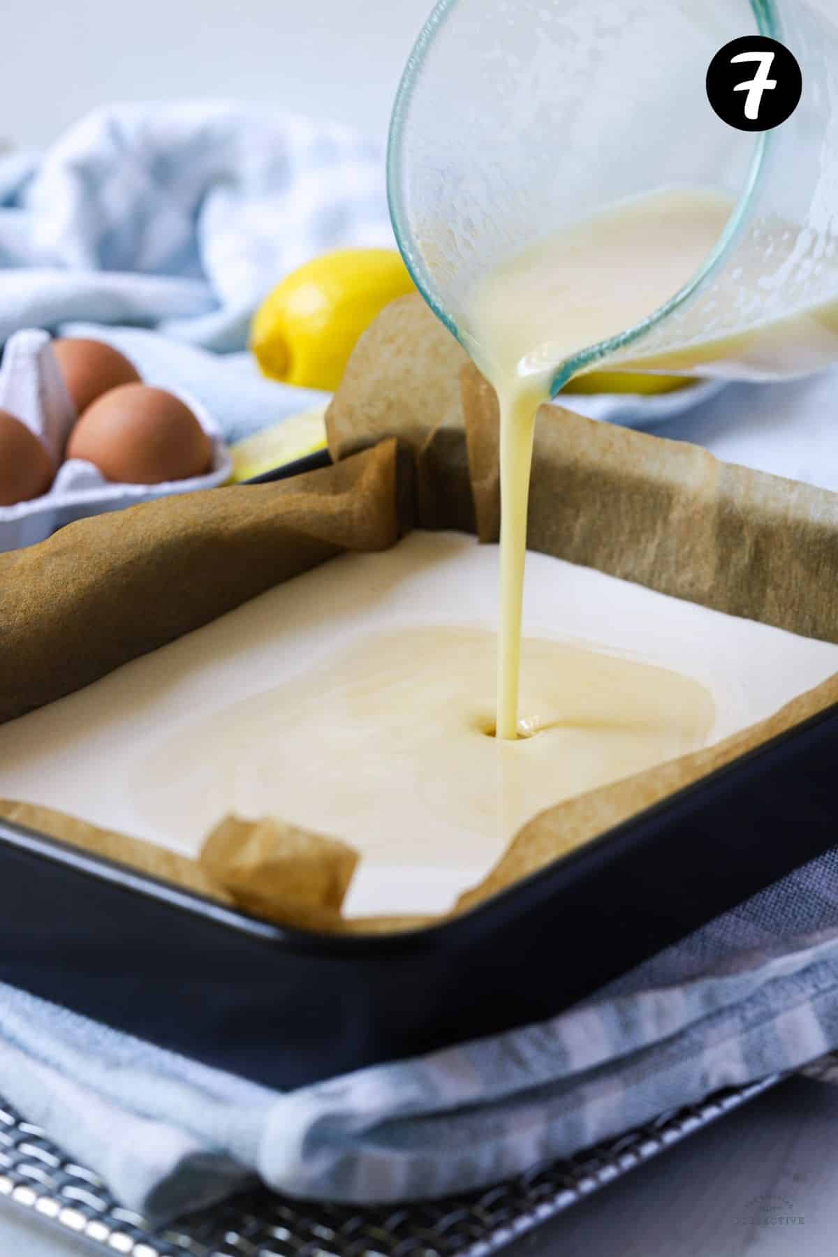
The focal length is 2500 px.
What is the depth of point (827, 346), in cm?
67.1
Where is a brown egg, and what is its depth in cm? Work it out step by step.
Position in the image: (141, 436)
Edge pixels: (75, 427), (211, 446)
Span in pixels = sqrt((211 - 75)^2 + (446 - 427)^2) = 137 px
True span ≈ 4.8 cm
Distance = focal length * true span / span in pixels = 2500 * 4.8 / 137 = 87.6 cm
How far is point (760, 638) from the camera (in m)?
0.74
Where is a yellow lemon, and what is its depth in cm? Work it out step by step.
Position in the image: (325, 314)
Edge pixels: (262, 371), (394, 251)
Span in pixels = sqrt((394 - 262)^2 + (371 - 251)^2) = 178 px
True span ≈ 7.1 cm
Distance = focal length * true span / span in pixels = 2500 * 7.1 / 178 = 99.7 cm
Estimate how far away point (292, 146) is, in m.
1.20
